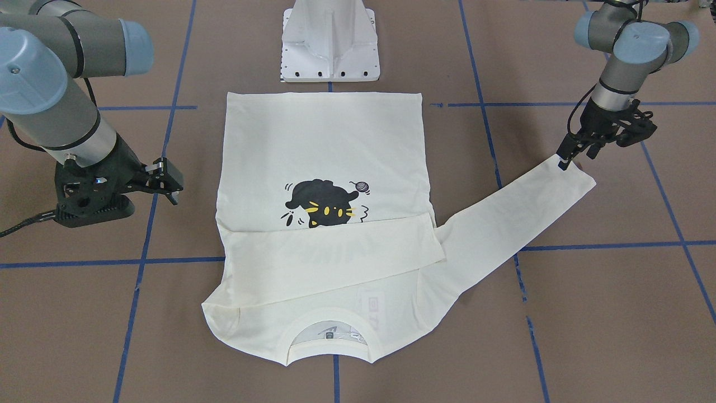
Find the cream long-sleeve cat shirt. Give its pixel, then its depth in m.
(331, 237), 0.841 m
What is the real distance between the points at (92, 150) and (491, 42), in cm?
104.9
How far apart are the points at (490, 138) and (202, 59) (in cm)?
79.0
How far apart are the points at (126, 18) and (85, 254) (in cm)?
69.5
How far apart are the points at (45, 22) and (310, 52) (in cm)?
66.9
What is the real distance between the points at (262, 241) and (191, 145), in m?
0.31
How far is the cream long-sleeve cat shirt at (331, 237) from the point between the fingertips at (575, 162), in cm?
61.5
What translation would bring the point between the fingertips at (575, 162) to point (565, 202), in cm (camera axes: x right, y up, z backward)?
-3.3, -9.6, 1.9
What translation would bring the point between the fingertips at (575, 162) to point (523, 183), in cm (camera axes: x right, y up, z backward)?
-12.8, -5.2, 0.8
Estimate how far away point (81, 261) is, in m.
0.81
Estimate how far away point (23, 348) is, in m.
0.73
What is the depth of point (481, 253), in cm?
84.8
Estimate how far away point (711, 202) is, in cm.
92.7
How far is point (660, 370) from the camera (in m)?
0.77
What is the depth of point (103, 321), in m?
0.76
